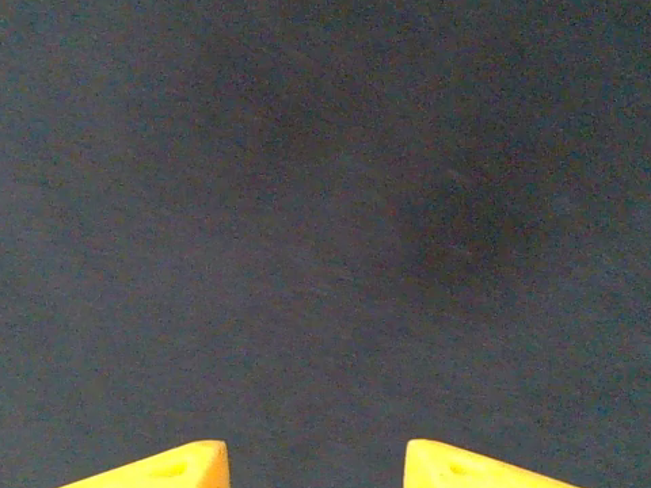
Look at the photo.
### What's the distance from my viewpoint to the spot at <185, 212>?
6.3 inches.

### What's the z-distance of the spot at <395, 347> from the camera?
6.1 inches.

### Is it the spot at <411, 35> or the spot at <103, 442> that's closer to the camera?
The spot at <411, 35>.

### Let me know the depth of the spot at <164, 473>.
3.0 inches.

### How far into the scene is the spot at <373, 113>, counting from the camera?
5.4 inches.

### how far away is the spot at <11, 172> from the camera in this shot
6.9 inches.

